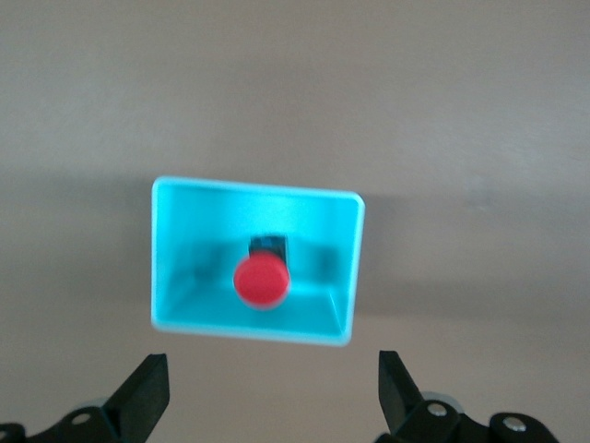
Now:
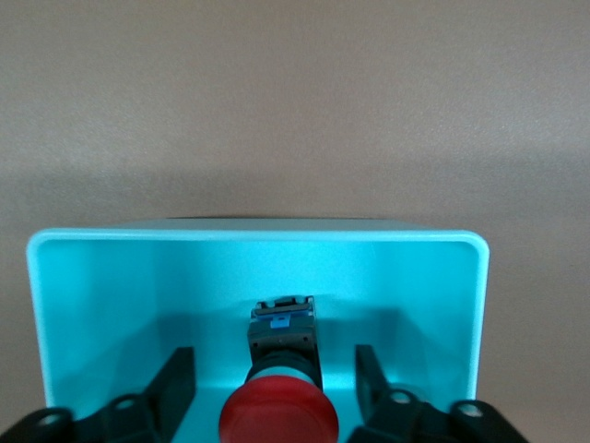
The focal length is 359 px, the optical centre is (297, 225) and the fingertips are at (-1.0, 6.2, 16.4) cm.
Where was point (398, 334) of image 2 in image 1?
[331, 263]
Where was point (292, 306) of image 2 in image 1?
[274, 240]
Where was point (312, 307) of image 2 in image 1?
[285, 239]
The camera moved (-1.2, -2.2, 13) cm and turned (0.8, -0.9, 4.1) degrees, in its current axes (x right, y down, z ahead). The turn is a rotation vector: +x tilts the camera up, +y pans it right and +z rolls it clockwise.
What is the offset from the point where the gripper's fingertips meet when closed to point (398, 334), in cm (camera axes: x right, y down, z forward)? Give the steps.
Match in image 1: (331, 263)
Lens distortion: small
Corrected for the turn = (331, 263) rotated by (-0.8, 0.9, -4.1) degrees = (340, 265)
Disparity in y = 265 - 334 = -69 px
Pixels from centre = 265 - 225 = 40 px
Depth = (focal length · move down - pixels from centre · move ahead) / disparity = (359 · (-2.2) - 40 · 13) / (-69) = (-789.8 - 520) / (-69) = -1309.8 / (-69) = 19.0 cm
Right of the camera = (x - centre x) · depth / focal length = (398 - 297) · 19.0 / 359 = 5.3 cm
Down from the camera = (y - centre y) · depth / focal length = (334 - 225) · 19.0 / 359 = 5.8 cm
Offset = (right, down, depth) - fingertips = (5.3, 5.8, 19.0) - (-1.0, 6.2, 16.4) = (6.3, -0.4, 2.6) cm
Would closing now pinch that exact spot? no
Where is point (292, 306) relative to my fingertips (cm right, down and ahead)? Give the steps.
Match in image 1: (274, 240)
Lens distortion: small
Corrected for the turn = (274, 240) rotated by (-0.8, 0.9, -4.1) degrees = (281, 246)
Disparity in y = 246 - 306 = -60 px
Pixels from centre = 246 - 225 = 21 px
Depth = (focal length · move down - pixels from centre · move ahead) / disparity = (359 · (-2.2) - 21 · 13) / (-60) = (-789.8 - 273) / (-60) = -1062.8 / (-60) = 17.7 cm
Right of the camera = (x - centre x) · depth / focal length = (292 - 297) · 17.7 / 359 = -0.2 cm
Down from the camera = (y - centre y) · depth / focal length = (306 - 225) · 17.7 / 359 = 4.0 cm
Offset = (right, down, depth) - fingertips = (-0.2, 4.0, 17.7) - (-1.0, 6.2, 16.4) = (0.8, -2.2, 1.3) cm
Would closing now pinch that exact spot? no
